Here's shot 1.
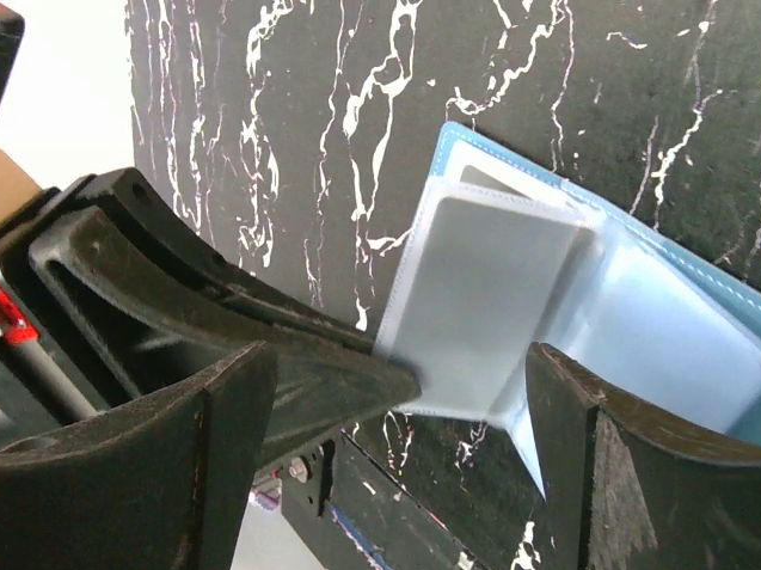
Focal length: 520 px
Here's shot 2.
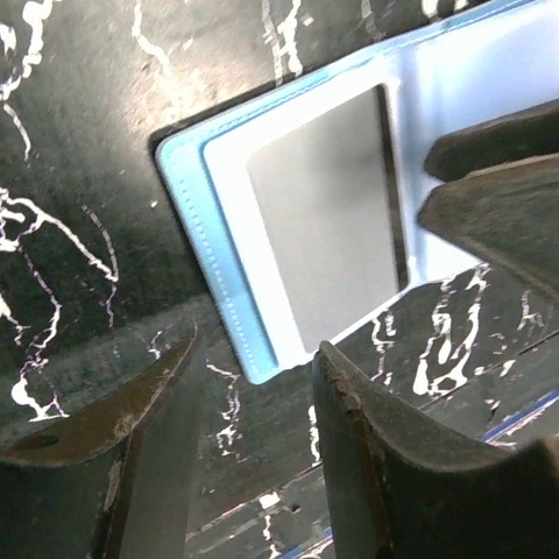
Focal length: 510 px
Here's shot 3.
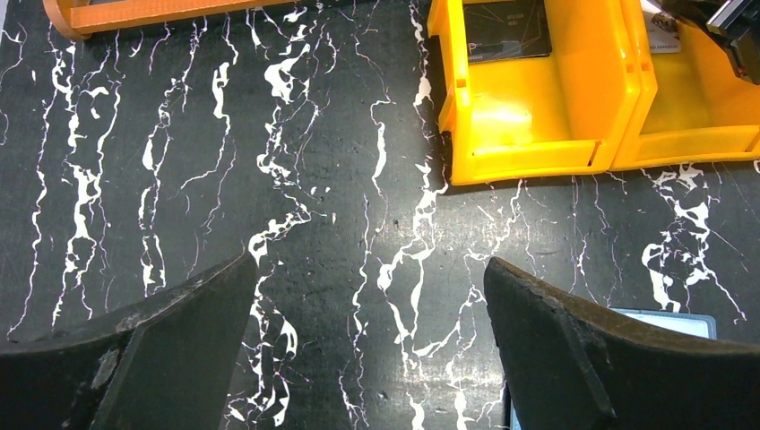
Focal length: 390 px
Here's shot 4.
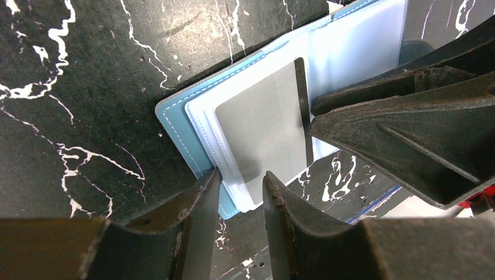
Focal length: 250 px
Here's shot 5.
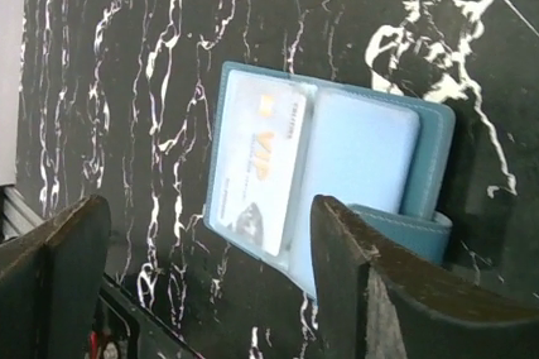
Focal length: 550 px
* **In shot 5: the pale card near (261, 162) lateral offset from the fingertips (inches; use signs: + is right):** 0.9
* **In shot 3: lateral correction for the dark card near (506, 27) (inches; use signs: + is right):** 4.7
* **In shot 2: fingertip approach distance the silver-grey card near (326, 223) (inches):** 1.7
